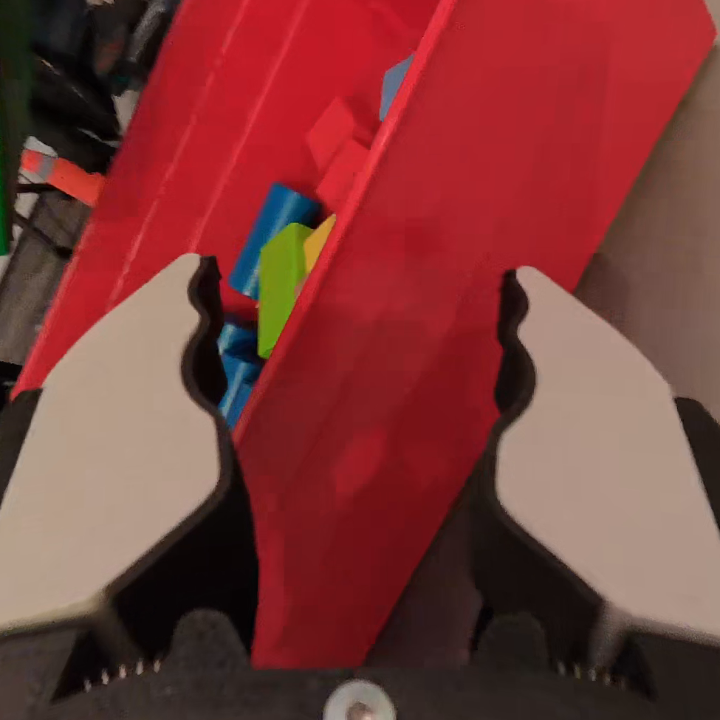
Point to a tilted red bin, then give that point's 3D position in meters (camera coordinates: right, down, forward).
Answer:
[532,139], at (0.045, -0.057, 0.148)

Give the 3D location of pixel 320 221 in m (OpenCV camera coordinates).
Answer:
(-0.018, -0.070, 0.288)

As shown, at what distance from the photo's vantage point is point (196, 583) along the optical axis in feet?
0.235

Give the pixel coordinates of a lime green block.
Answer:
[282,285]

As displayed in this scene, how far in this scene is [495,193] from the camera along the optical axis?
150 millimetres

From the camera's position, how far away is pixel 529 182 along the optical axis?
0.506 feet

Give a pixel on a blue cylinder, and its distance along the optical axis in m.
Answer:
[274,224], 0.291 m

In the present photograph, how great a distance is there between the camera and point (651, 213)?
0.181 metres

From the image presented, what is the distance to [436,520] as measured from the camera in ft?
0.668

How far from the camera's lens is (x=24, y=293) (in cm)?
434.3

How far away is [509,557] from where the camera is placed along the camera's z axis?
0.073 metres

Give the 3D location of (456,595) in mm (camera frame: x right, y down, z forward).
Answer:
(32, 77, 205)

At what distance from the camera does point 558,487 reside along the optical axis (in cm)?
7.7
